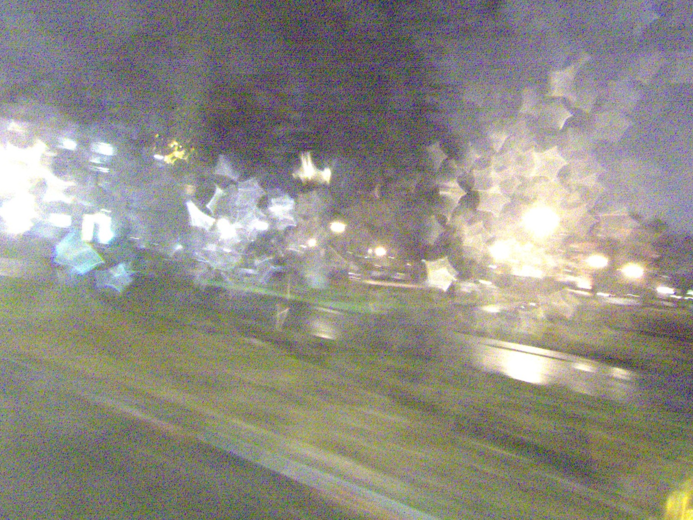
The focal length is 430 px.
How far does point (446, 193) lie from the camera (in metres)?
25.0

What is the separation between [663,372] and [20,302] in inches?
508

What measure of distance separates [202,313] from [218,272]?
10958mm

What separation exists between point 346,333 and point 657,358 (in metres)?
7.69

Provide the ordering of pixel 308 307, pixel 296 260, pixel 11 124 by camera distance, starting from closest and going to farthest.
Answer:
pixel 308 307 < pixel 296 260 < pixel 11 124

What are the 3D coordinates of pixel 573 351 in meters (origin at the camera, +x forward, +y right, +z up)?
(10.03, 5.25, -2.04)

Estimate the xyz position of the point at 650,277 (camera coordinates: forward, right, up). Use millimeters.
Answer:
(79064, 55038, -3002)

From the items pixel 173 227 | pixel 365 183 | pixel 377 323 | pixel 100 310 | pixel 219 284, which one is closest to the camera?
pixel 173 227

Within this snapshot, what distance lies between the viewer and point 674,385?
25.5 feet

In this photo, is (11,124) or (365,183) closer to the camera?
(365,183)

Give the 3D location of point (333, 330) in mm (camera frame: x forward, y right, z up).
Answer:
(9080, -289, -1457)

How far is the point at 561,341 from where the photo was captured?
11615 mm

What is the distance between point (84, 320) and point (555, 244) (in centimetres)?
8130

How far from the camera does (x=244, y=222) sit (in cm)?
2534

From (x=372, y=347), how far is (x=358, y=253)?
15920 mm

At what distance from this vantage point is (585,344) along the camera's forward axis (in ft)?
37.8

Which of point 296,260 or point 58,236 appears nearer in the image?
point 296,260

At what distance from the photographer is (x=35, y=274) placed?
1259 centimetres

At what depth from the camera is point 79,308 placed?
7.90m

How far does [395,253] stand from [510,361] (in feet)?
54.0

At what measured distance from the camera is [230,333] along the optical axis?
290 inches

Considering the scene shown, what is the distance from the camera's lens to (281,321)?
30.5ft

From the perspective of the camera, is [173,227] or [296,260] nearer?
[173,227]
